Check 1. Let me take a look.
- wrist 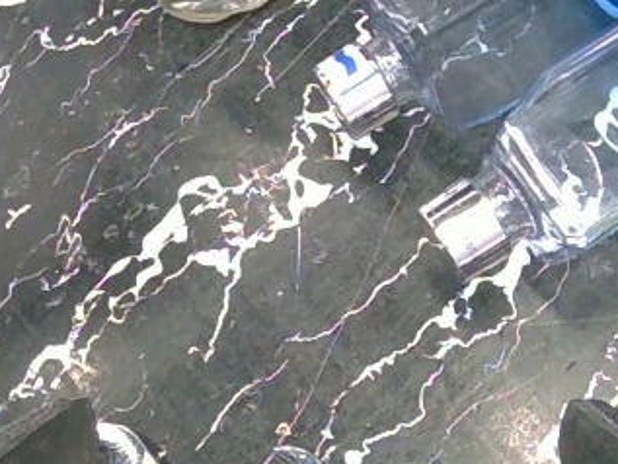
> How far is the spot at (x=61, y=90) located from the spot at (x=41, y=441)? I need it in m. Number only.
0.36
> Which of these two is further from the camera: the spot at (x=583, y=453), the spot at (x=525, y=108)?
spot at (x=525, y=108)
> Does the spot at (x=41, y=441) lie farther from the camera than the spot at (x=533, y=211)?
Nope.
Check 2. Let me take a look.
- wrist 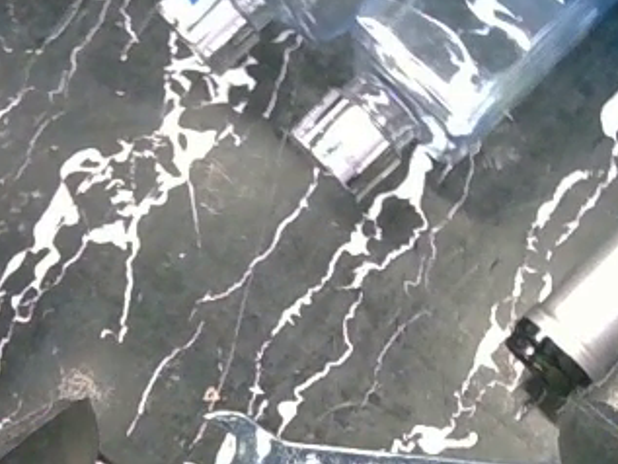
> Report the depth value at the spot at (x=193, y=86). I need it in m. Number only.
0.38
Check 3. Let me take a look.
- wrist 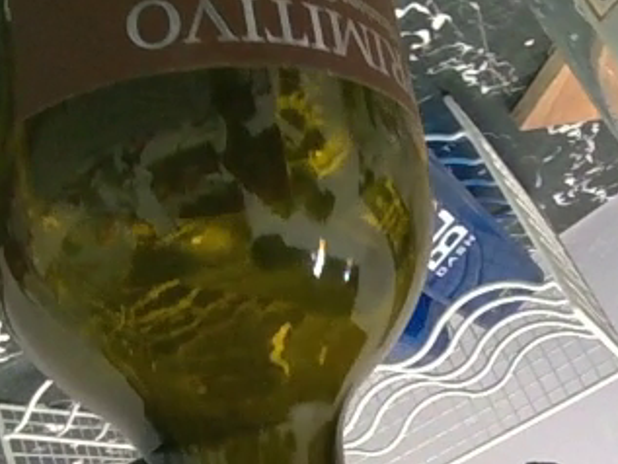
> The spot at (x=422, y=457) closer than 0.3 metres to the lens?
Nope.
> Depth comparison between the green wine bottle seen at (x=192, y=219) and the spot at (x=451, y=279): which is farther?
spot at (x=451, y=279)
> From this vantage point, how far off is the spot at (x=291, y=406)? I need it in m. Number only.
0.10
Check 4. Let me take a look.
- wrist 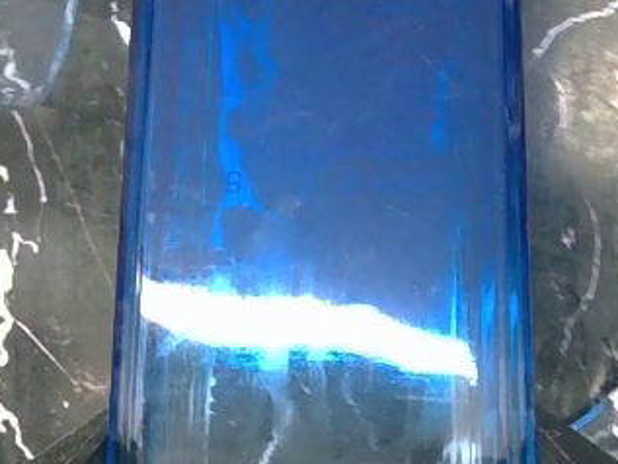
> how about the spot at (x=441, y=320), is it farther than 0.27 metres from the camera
Nope.
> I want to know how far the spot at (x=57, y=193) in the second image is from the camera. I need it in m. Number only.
0.38
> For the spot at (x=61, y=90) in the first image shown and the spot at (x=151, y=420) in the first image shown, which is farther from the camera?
spot at (x=61, y=90) in the first image shown
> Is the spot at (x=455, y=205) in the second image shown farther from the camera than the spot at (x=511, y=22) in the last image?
Yep.
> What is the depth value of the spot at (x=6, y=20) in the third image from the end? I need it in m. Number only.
0.43
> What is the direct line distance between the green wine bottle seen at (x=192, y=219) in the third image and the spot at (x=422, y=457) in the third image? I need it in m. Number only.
0.55
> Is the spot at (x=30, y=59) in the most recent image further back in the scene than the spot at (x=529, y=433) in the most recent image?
Yep.
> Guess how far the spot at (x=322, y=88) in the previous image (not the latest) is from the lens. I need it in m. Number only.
0.11
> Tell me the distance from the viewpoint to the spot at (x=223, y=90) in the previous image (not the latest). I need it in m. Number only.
0.11
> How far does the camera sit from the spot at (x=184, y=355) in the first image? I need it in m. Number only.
0.37
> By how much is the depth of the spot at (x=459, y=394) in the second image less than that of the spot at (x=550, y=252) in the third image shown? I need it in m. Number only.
0.22
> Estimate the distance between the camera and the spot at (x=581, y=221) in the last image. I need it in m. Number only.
0.23
